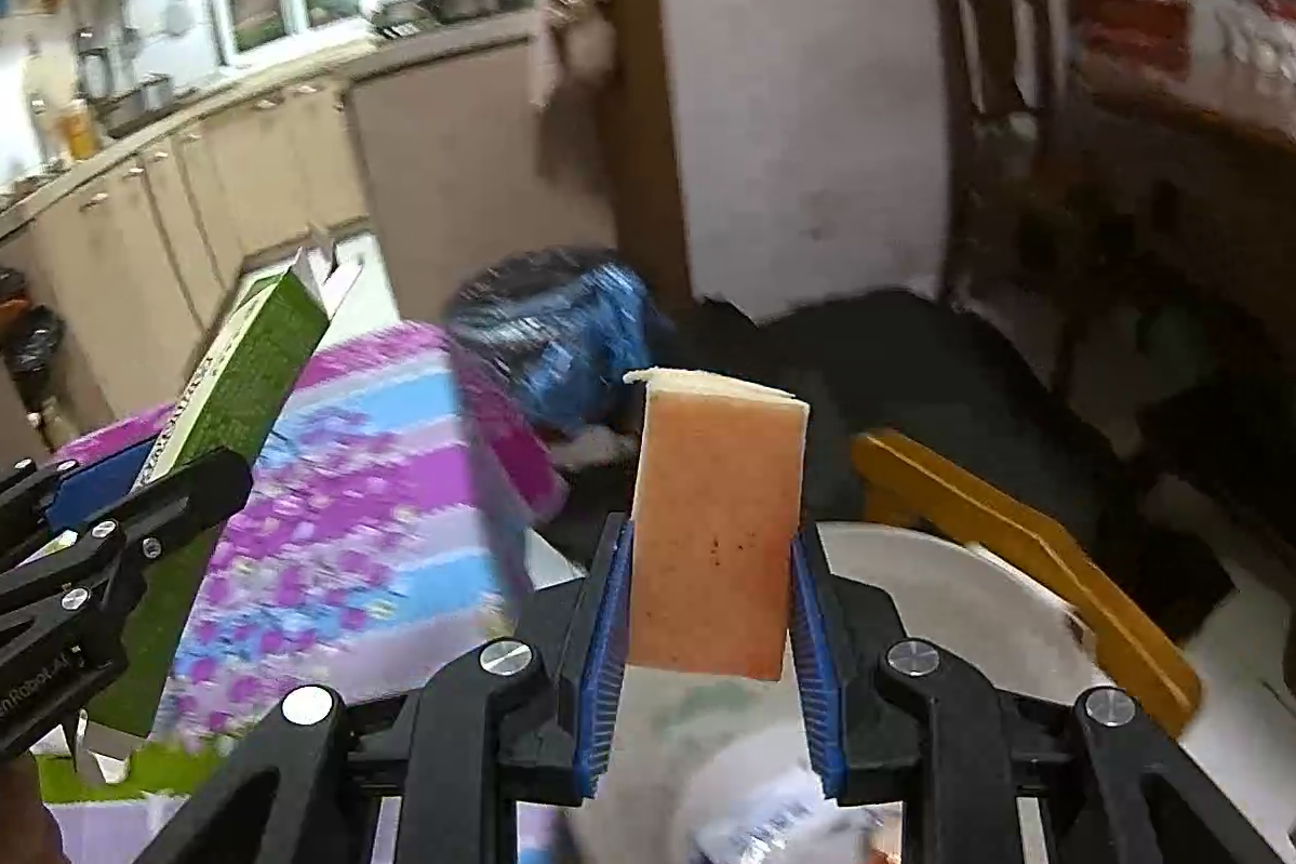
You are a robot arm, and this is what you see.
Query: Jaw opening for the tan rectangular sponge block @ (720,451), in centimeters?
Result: Looks like 2.7cm.
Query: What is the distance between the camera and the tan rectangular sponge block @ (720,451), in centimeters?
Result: 11.2cm.
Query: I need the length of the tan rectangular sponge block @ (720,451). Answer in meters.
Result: I'd put the tan rectangular sponge block @ (720,451) at 0.052m.
